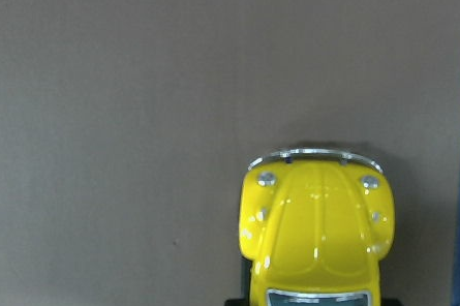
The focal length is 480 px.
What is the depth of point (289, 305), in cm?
13.4
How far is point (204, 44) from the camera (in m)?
0.154
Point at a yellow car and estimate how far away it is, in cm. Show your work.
Position in the image: (316, 210)
Endpoints: (250, 275), (378, 275)
Span in pixels = 378 - 250 = 128 px
Actual span ≈ 3.7 cm
Depth = focal length · actual span / span in pixels = 480 · 3.7 / 128 = 13.9 cm
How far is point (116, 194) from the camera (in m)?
0.160
